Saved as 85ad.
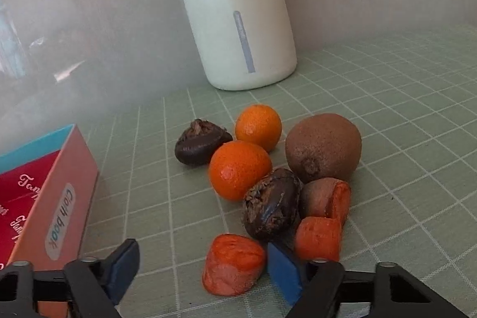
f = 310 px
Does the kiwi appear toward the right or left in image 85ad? Right.
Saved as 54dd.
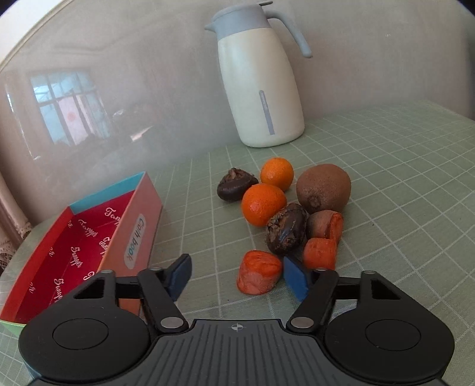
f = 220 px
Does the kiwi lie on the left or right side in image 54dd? Right.
